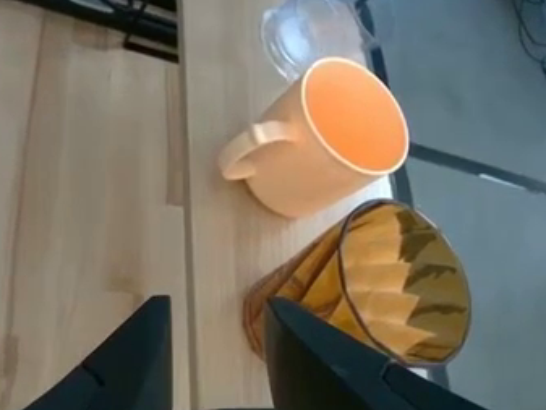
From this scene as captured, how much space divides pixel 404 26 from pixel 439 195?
970 millimetres

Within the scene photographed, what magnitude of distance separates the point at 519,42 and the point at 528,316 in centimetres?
181.0

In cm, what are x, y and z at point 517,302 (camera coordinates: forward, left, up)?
(233.2, -98.3, -40.2)

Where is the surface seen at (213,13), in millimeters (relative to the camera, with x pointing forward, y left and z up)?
(451, 53, 162)

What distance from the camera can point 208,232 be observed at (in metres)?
0.362

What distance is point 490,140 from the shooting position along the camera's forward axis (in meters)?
2.787

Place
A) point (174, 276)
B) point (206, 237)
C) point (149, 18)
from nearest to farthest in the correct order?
1. point (206, 237)
2. point (174, 276)
3. point (149, 18)

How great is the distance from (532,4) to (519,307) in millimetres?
2208

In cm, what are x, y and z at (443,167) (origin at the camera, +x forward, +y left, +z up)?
(244.6, -71.8, 15.8)

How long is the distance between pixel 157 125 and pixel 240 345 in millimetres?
300

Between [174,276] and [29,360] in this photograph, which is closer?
[29,360]

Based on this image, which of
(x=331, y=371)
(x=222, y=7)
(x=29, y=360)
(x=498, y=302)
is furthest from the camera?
(x=498, y=302)

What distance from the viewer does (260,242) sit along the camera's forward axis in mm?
384

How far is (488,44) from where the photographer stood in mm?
3194

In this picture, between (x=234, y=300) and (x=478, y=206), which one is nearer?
(x=234, y=300)

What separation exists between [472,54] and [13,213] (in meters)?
3.019

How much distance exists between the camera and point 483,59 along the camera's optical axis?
310.0 centimetres

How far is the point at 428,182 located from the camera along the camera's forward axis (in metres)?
2.337

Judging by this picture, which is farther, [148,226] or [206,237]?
[148,226]

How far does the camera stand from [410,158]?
235.9cm

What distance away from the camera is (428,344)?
283mm

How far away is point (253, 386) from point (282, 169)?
5.60 inches

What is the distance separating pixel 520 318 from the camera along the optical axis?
230.3cm
